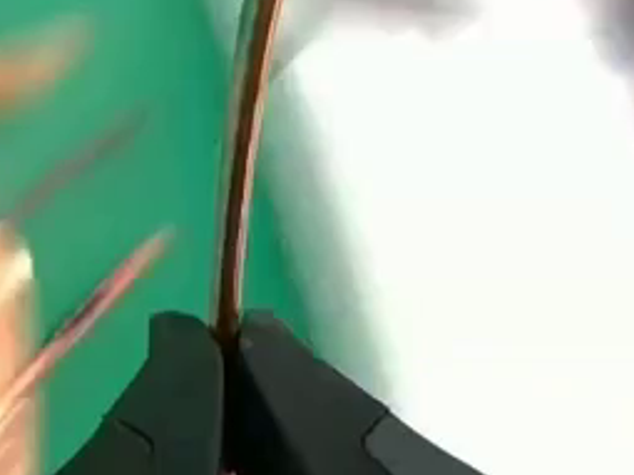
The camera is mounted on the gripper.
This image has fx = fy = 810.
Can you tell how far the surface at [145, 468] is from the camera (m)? About 0.063 m.
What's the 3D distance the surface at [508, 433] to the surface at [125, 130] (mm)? About 254 mm.
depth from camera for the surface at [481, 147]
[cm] About 54.3 cm.
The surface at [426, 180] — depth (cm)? About 49.5 cm.
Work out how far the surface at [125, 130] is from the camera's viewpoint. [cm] About 36.6 cm.
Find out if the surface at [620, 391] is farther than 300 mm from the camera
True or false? True.
